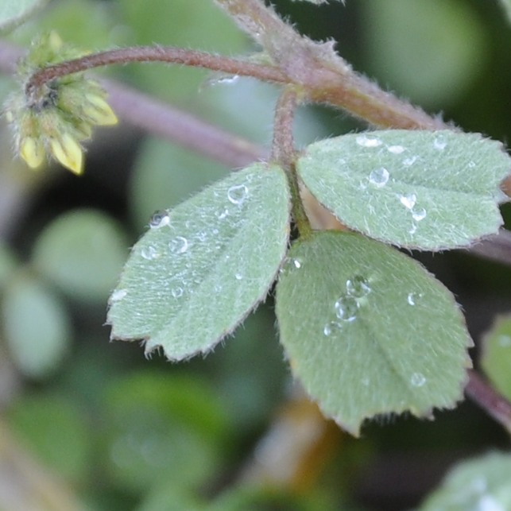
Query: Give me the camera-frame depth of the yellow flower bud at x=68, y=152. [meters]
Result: 0.057 m
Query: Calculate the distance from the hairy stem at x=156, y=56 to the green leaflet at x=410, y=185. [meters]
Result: 0.013 m
